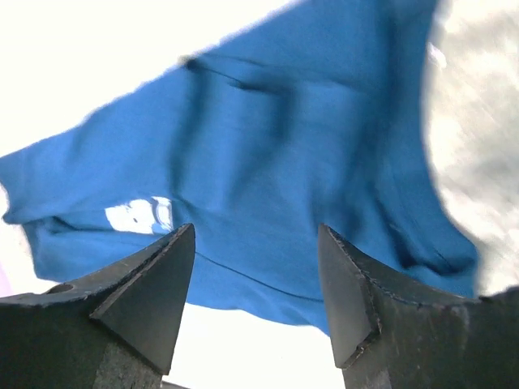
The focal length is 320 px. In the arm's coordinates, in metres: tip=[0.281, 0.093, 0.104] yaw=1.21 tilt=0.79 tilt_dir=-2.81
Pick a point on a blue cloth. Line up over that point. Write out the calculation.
Blue cloth: pixel (284, 133)
Spot straight below the gripper: (325, 190)
Gap right in the image ≈ -0.033 m
Gap up in the image ≈ 0.036 m
Image right, in the arm's axes = (cos(yaw), sin(yaw)) = (cos(1.21), sin(1.21)) = (0.353, 0.936)
Image up, in the arm's axes = (-sin(yaw), cos(yaw)) = (-0.936, 0.353)
Move = gap right * image right + gap up * image up = -0.033 * (0.353, 0.936) + 0.036 * (-0.936, 0.353) = (-0.045, -0.018) m
Target = tip + move = (0.281, 0.093) + (-0.045, -0.018) = (0.236, 0.075) m
Distance to move = sqrt((-0.045)^2 + (-0.018)^2) = 0.048 m
Lined up before the move (within 0.02 m)? 0.048 >= 0.02, so no
